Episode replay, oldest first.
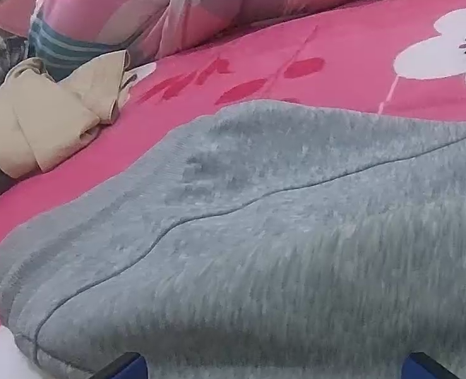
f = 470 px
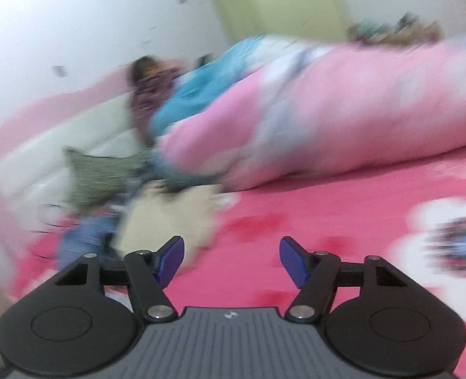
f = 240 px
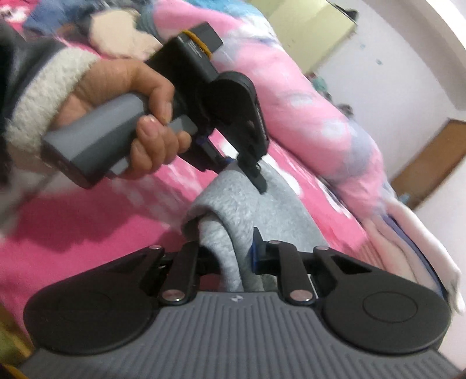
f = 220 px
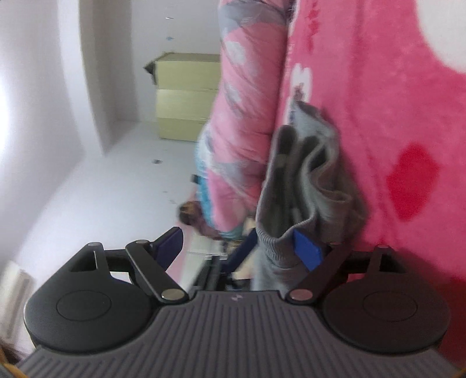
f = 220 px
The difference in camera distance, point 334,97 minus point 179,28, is -1766 millimetres.
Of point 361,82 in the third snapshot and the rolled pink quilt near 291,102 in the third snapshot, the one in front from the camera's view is the rolled pink quilt near 291,102 in the third snapshot.
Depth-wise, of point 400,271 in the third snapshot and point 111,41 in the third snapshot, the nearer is point 400,271 in the third snapshot.
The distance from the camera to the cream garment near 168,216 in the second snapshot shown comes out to 497 millimetres.
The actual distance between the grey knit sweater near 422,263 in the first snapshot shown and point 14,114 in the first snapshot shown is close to 549 millimetres.
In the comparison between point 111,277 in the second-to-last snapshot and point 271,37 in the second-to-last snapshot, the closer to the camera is point 111,277 in the second-to-last snapshot.
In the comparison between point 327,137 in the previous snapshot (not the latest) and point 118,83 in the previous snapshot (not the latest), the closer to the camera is point 118,83 in the previous snapshot (not the latest).
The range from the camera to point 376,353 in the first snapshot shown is 149 millimetres.
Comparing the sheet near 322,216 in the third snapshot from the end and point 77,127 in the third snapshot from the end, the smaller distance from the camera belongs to the sheet near 322,216 in the third snapshot from the end.
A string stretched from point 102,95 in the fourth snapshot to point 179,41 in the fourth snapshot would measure 1252 millimetres.
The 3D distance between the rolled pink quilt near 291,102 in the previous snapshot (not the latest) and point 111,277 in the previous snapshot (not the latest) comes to 683 millimetres.
